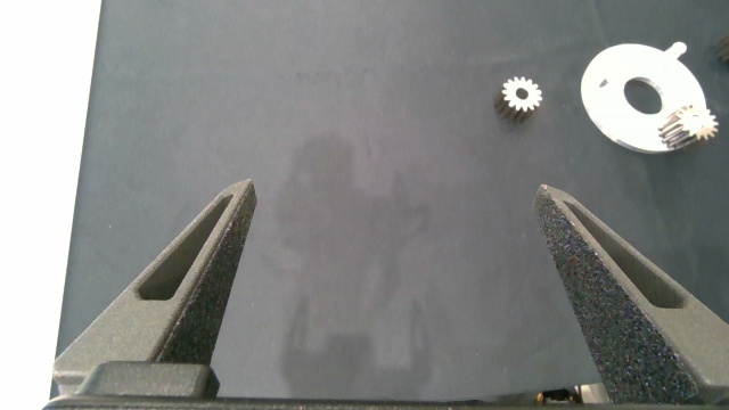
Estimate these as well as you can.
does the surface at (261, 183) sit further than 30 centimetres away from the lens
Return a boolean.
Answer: true
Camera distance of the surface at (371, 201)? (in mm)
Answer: around 374 millimetres
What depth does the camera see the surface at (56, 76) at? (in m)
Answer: around 0.392 metres
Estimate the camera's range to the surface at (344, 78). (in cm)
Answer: around 41.2 centimetres
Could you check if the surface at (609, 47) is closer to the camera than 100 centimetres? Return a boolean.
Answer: true
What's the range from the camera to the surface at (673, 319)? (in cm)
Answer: around 7.3 centimetres
